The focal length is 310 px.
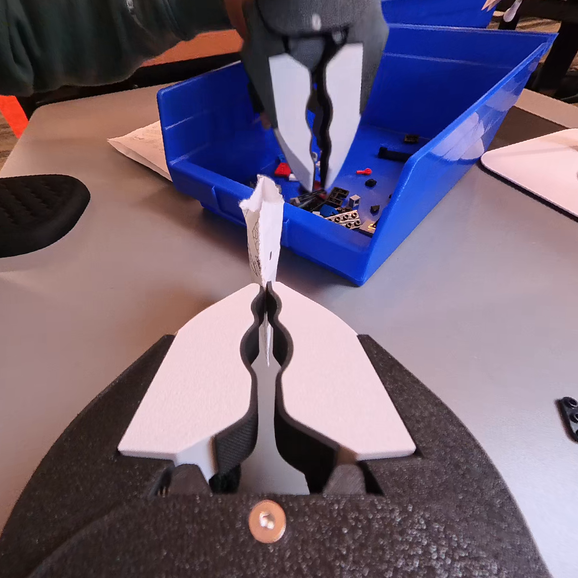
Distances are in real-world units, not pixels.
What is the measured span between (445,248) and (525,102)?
36.6cm

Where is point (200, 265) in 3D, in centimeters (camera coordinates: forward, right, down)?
(25.9, -7.7, -1.8)

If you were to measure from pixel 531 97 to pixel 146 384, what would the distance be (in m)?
0.63

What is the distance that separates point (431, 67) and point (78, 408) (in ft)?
1.51

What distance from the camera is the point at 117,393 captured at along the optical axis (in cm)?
7.2

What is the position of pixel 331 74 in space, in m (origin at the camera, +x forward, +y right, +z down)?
(0.223, 0.027, -0.146)

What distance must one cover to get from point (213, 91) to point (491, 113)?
0.23 m

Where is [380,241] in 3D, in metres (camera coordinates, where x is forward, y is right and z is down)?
(0.190, 0.053, -0.027)

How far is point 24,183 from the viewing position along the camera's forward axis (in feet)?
1.07

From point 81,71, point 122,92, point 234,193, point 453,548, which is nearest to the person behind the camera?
point 453,548

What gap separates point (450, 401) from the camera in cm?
17.8

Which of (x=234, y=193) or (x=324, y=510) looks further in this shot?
(x=234, y=193)

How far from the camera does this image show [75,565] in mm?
40

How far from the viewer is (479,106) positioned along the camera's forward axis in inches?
7.84

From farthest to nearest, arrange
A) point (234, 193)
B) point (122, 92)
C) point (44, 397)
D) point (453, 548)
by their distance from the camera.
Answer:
point (122, 92) > point (234, 193) > point (44, 397) > point (453, 548)

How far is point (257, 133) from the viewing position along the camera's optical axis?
0.34 metres

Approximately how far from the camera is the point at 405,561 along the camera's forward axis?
4.5cm

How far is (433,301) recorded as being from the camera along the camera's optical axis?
0.23m

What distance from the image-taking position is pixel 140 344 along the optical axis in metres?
0.21

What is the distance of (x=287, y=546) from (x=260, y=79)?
0.25 metres

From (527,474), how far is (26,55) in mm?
457

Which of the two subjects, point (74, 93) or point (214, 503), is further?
point (74, 93)

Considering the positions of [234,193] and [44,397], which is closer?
[44,397]
